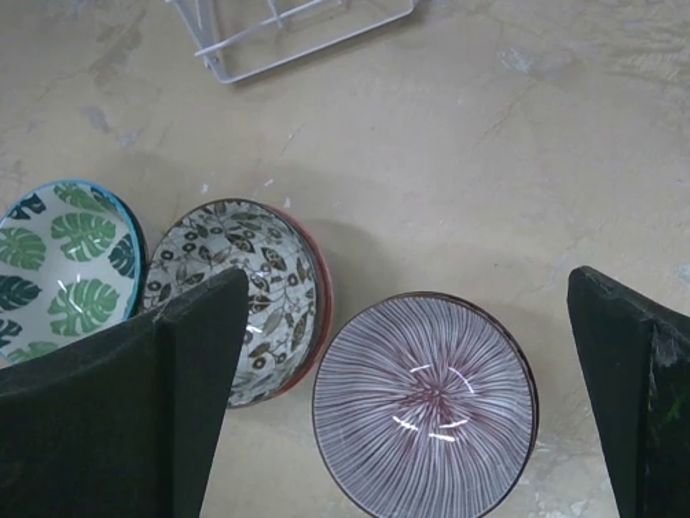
**Question:** quick check: the green leaf bowl near (61, 276) left or right of the tool tip
**Answer:** Left.

**Question:** How far should the end effector advance along its axis to be level with the green leaf bowl near (61, 276)? Write numbers in words.
**Answer:** Thirteen centimetres.

